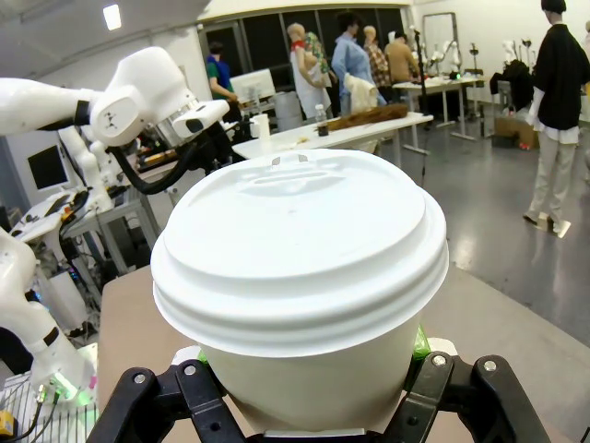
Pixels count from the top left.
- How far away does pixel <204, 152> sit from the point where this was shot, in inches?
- It's about 21.4 in away.
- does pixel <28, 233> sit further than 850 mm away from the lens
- Yes
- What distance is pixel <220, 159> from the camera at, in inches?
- Pixel <220, 159> sits about 22.5 in away.
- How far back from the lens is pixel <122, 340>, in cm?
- I'd say 64.4 cm.
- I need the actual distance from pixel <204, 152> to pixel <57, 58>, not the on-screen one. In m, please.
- Close to 5.523 m.
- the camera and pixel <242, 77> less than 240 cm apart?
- No
